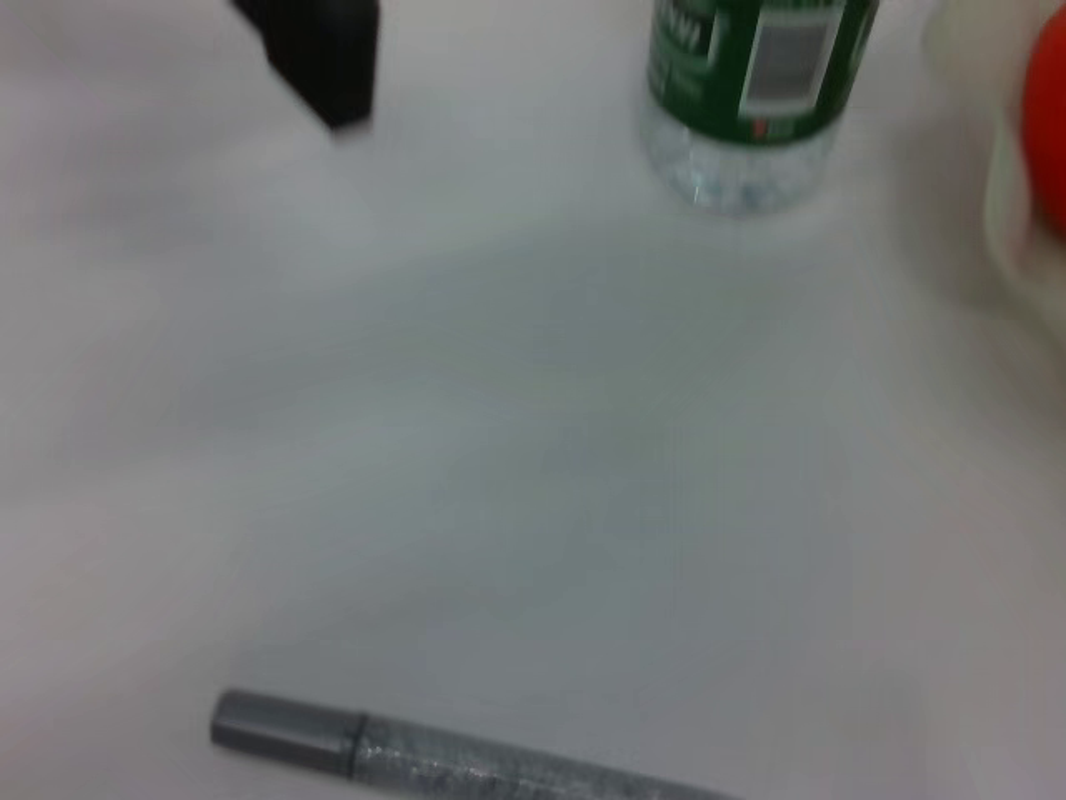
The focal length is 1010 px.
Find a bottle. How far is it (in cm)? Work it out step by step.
Position in the image: (750, 75)
Edges: (647, 108), (843, 108)
Size in pixels = 843 − 647 = 196 px
Physical size ≈ 5.5 cm
Depth = focal length × physical size ÷ size in pixels = 1010 × 5.5 ÷ 196 = 28.3 cm
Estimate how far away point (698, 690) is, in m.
0.236
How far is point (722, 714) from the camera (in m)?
0.233
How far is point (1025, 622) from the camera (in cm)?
24.5
